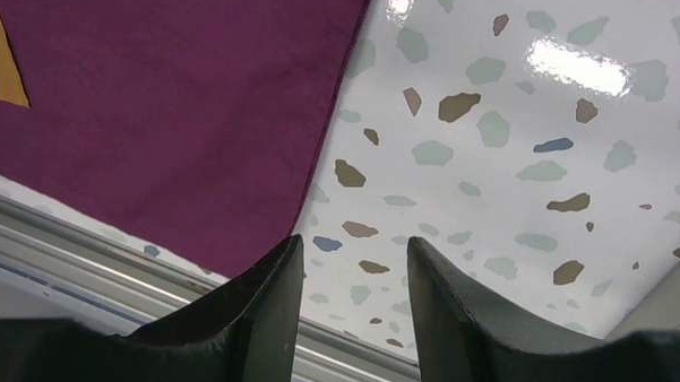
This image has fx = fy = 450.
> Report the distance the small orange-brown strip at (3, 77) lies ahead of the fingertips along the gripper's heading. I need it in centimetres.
about 13.2 centimetres
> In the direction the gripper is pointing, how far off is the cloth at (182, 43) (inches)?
about 4.2 inches
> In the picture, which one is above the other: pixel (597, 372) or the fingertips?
the fingertips
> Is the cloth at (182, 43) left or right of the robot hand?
left
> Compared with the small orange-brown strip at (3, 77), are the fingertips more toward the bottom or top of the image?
bottom
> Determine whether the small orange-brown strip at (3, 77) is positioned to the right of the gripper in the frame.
no
